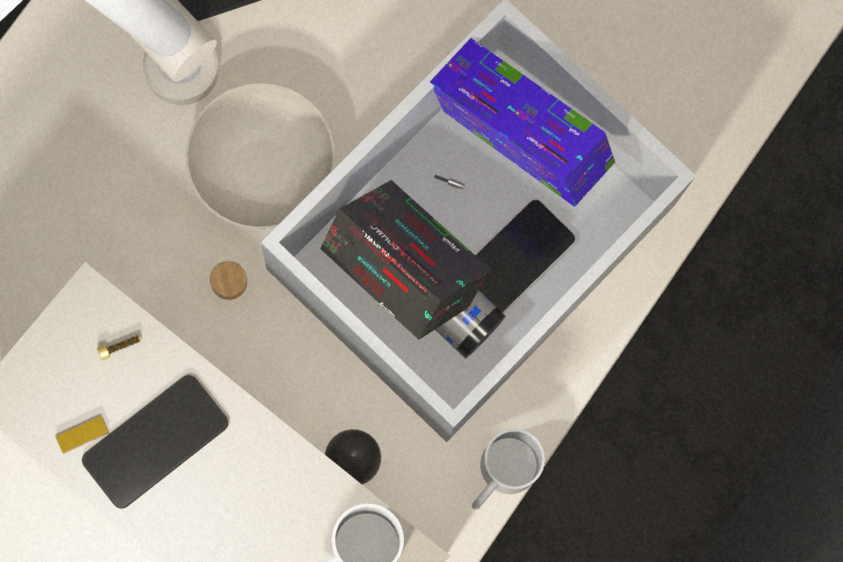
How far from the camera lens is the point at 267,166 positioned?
103.97 inches

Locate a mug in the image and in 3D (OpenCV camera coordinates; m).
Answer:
(510, 464), at (0.106, 0.217, 2.589)

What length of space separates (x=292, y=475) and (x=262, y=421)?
0.216 feet

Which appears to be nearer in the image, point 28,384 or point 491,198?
point 28,384

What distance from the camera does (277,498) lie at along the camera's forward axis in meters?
2.28

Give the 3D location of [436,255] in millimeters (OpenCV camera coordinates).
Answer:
(17, -28, 2463)

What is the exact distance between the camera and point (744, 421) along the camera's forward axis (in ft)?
11.69

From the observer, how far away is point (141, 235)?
103.34 inches

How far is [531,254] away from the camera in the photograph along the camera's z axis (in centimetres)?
262.6

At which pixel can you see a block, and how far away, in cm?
(82, 435), 227.0 cm

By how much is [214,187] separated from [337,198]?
166 mm

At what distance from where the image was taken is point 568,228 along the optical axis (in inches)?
103.67

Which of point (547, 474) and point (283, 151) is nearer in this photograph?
point (283, 151)

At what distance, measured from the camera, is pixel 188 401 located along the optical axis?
228.2 cm

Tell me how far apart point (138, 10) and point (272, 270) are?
437 mm

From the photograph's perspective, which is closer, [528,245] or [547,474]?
[528,245]

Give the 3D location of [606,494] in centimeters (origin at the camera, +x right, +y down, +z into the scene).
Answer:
(29.9, 34.6, 353.4)

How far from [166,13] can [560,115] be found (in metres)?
0.45

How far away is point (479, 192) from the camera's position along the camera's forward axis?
2.65m
